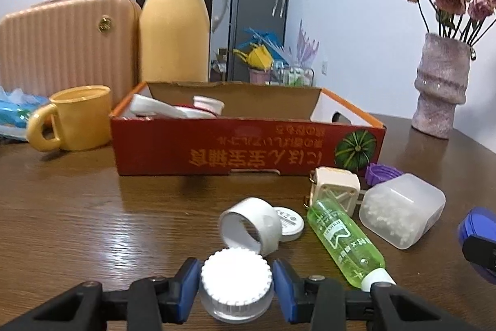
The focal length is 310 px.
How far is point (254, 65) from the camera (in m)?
2.627
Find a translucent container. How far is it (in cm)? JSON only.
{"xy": [402, 210], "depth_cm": 24.6}
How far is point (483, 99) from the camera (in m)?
0.615
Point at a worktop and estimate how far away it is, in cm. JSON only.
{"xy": [56, 229], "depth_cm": 24.6}
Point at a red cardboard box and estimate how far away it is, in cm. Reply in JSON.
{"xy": [247, 147], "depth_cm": 33.6}
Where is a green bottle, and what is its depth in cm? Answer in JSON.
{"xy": [345, 245], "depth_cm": 21.6}
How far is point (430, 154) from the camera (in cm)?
49.3
